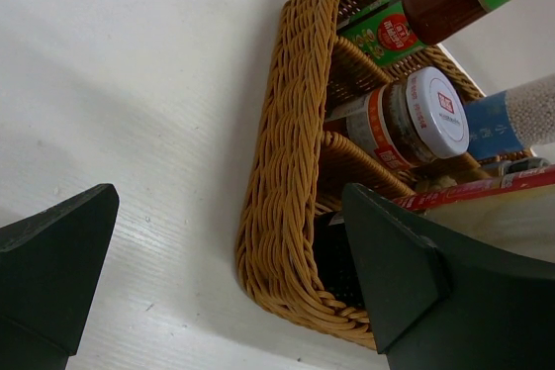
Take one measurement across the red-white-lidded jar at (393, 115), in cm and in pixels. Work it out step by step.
Actual size ≈ 5.6 cm
Opposite edges: (381, 88), (415, 166)
Size in the image = √((415 − 381)² + (166 − 88)²) = 85 px
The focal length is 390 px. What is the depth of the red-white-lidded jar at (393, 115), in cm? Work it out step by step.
Depth = focal length × actual size / size in the image = 390 × 5.6 / 85 = 25.7 cm
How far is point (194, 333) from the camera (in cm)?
20.8
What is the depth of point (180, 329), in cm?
20.4
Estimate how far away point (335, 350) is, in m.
0.27
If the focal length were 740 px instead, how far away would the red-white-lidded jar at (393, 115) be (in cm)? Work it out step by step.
Depth = focal length × actual size / size in the image = 740 × 5.6 / 85 = 48.8 cm
